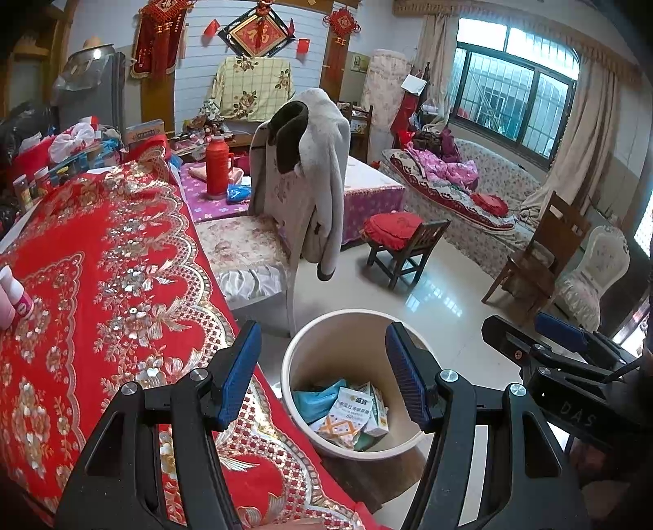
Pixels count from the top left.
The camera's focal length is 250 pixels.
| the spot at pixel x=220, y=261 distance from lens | 82 cm |
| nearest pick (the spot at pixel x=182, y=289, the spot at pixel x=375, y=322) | The spot at pixel x=182, y=289 |
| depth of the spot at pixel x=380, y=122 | 289 cm |
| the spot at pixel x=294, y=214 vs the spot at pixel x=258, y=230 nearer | The spot at pixel x=294, y=214 |
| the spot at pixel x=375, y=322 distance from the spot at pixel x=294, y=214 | 51 cm |
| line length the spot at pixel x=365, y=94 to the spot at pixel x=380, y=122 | 45 cm |
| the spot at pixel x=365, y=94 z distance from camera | 278 cm |
